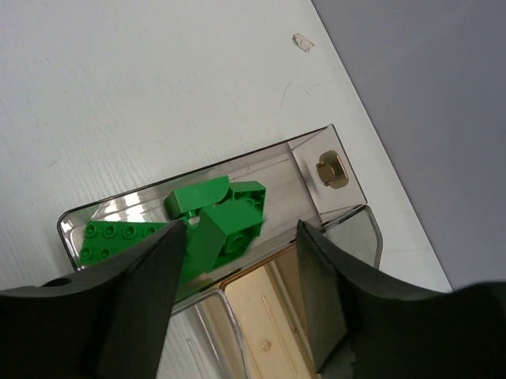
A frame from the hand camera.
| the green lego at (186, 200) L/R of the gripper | left |
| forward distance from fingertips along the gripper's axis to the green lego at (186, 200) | 63 mm |
